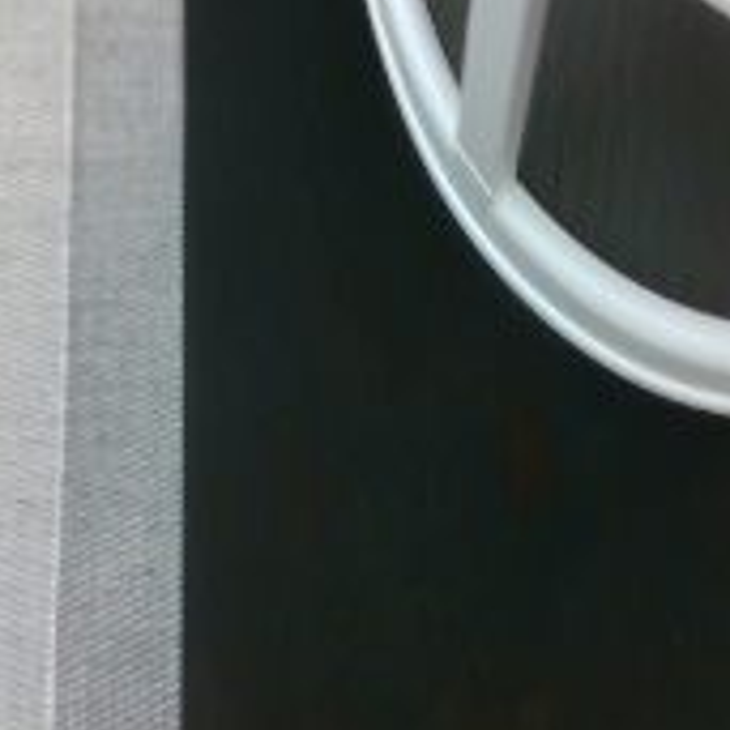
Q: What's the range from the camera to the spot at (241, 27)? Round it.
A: Approximately 42 cm.
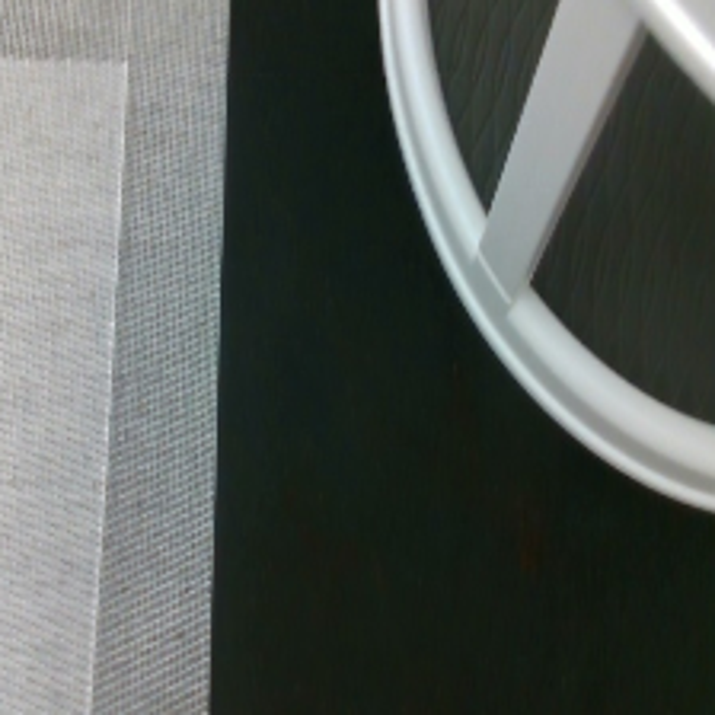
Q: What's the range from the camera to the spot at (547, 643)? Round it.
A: Approximately 30 cm.
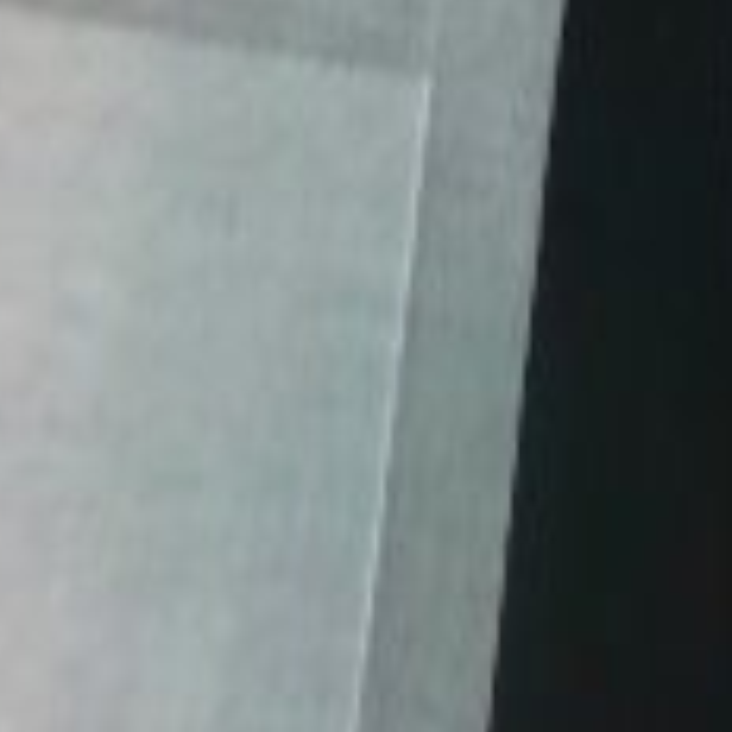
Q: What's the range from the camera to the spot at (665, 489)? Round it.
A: Approximately 49 cm.
